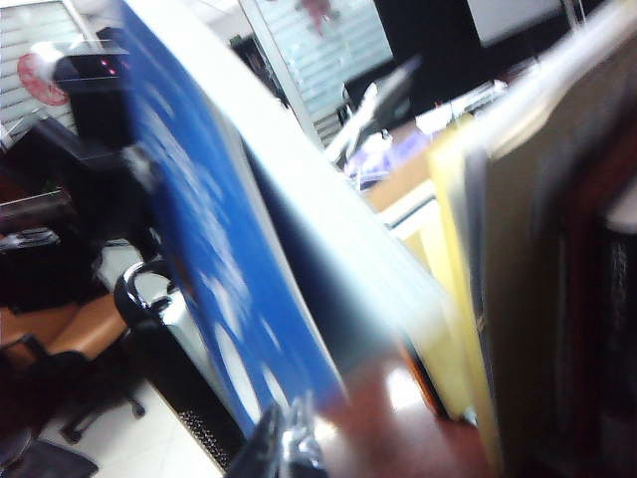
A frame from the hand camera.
**Please report the distance between the lens and pixel (33, 211).
(A) 0.287 meters
(B) 0.489 meters**
(A)

**What's the distance to pixel (367, 73) from the camera position?
(A) 2.557 meters
(B) 4.167 meters**
(A)

**Calculate the distance from pixel (79, 342) to pixel (492, 162).
(A) 2.372 meters
(B) 0.783 meters
(C) 1.363 meters**
(A)

**What is the Euclidean distance between pixel (367, 73) and pixel (105, 214)?
(A) 2.486 meters
(B) 0.572 meters
(C) 1.193 meters**
(A)

**please estimate depth for pixel (547, 76)
(A) 0.412 meters
(B) 0.125 meters
(C) 0.227 meters
(D) 0.748 meters**
(C)

**If I'm looking through this camera, how far away is pixel (106, 406)?
(A) 5.165 meters
(B) 2.430 meters
(C) 1.143 meters**
(B)

**What's the distance to pixel (105, 214) from the camera position?
(A) 0.586 meters
(B) 0.130 meters
(C) 0.276 meters**
(C)

**What is the distance between the camera and pixel (79, 342)?
(A) 3.223 meters
(B) 0.962 meters
(C) 2.154 meters
(D) 1.440 meters**
(C)

